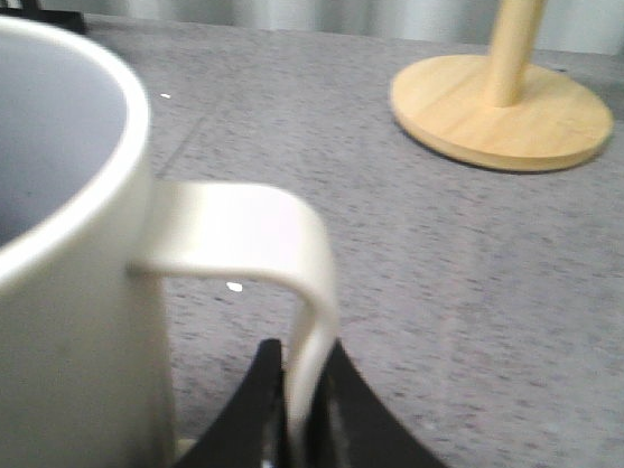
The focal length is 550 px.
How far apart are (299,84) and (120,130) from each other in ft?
1.017

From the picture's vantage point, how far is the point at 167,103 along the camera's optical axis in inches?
13.90

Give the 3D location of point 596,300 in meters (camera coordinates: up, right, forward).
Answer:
(-0.026, 0.112, 0.224)

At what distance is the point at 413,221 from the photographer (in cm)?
26.2

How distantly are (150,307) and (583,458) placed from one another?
150 mm

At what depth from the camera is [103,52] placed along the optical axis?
8.5cm

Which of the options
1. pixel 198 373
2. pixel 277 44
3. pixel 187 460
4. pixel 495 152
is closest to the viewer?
pixel 187 460

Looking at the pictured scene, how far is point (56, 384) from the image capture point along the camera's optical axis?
2.54 inches

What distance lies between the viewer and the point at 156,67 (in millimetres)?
398

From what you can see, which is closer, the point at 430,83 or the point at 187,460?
the point at 187,460

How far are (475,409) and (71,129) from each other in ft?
0.493

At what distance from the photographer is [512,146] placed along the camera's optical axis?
296 mm

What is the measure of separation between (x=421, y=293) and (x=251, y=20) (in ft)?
1.156

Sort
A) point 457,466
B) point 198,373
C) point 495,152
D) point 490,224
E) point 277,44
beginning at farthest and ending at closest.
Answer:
point 277,44, point 495,152, point 490,224, point 198,373, point 457,466

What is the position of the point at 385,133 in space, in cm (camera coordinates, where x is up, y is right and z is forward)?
(5.9, 4.4, 32.8)

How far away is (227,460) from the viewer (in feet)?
0.232

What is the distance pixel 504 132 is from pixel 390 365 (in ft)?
0.552

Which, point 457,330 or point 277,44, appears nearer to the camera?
point 457,330

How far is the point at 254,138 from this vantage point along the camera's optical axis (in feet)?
1.050

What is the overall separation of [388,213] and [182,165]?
11.4 centimetres

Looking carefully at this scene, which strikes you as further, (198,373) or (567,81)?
(567,81)

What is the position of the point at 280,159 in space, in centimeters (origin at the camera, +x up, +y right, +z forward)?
(4.1, -1.7, 30.3)

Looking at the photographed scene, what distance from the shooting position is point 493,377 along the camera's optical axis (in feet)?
0.636
